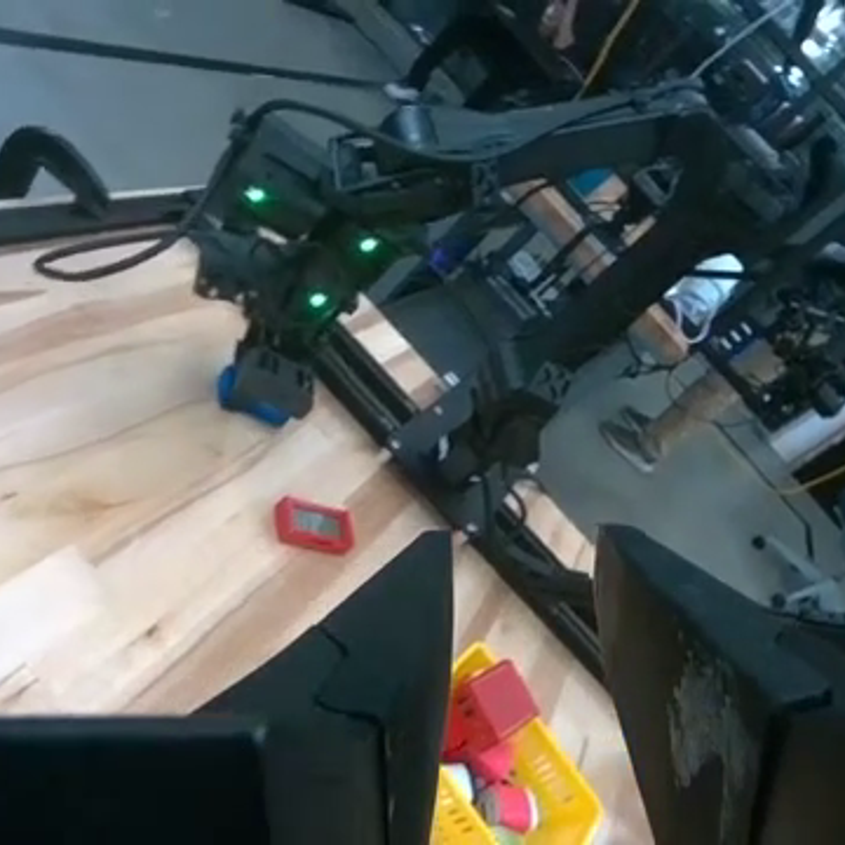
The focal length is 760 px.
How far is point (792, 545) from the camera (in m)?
4.074
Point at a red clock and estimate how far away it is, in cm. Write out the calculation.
Position in the image: (313, 526)
Edge pixels: (275, 517), (353, 536)
Span in pixels = sqrt((353 - 275)**2 + (536 - 517)**2) = 80 px
Real span ~ 6.8 cm
Distance = focal length * real span / span in pixels = 760 * 6.8 / 80 = 64.6 cm
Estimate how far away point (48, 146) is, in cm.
63.0
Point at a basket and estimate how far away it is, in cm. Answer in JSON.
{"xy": [548, 775], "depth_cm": 57.2}
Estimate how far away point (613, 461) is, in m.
3.206
